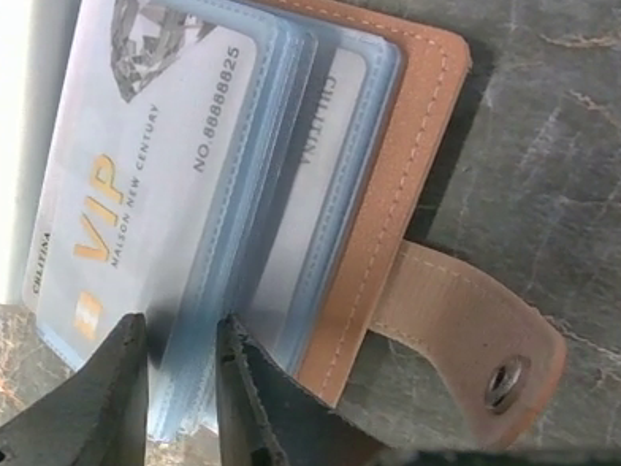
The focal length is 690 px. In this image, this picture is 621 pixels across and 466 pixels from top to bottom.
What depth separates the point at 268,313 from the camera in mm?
150

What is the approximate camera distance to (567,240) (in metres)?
0.142

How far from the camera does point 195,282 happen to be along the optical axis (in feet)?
0.471

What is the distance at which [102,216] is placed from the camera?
0.155m

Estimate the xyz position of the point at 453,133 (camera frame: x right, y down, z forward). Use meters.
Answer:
(0.028, -0.020, 0.145)

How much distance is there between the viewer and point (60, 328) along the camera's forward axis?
169mm

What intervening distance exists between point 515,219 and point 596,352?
1.19 inches

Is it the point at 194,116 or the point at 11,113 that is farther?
the point at 11,113

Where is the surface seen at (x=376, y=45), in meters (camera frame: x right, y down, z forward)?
(0.012, -0.036, 0.135)

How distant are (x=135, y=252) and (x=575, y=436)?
0.327ft

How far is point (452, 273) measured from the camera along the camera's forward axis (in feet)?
0.485

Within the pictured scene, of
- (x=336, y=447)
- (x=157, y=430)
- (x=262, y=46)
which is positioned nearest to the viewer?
(x=336, y=447)

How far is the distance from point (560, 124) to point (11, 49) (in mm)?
120

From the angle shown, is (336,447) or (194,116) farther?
(194,116)

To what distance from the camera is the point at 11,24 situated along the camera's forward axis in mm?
153

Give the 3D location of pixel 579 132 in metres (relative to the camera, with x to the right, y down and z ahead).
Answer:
(0.049, -0.019, 0.138)

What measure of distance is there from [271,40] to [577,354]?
0.086m

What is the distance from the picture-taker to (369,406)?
0.163m

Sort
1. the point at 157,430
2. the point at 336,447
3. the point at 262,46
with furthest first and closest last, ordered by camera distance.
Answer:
the point at 157,430, the point at 262,46, the point at 336,447

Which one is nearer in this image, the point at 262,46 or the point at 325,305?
the point at 262,46

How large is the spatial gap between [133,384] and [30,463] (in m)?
0.038

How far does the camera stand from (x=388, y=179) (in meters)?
0.146

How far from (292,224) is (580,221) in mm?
55
